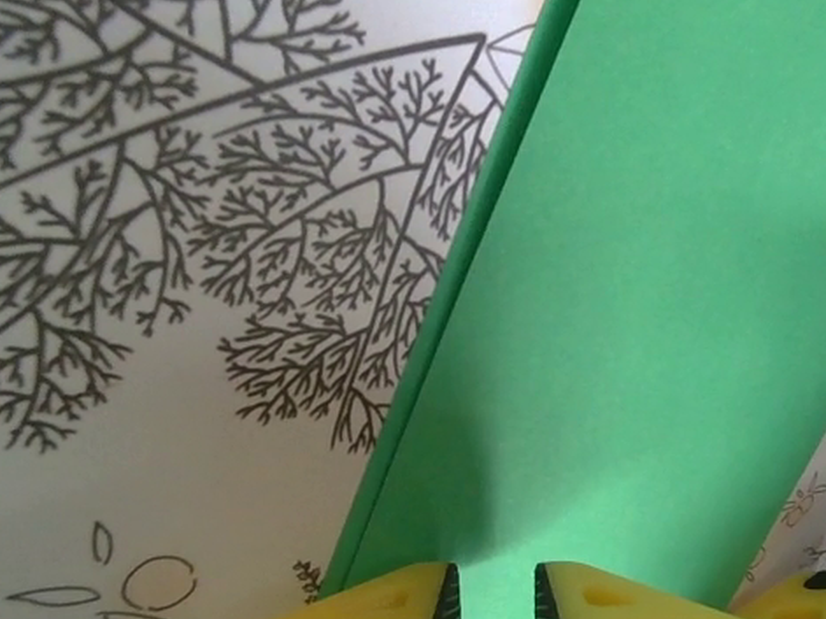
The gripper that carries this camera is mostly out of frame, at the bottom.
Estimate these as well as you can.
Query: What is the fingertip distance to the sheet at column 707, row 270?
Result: 5.5 cm.
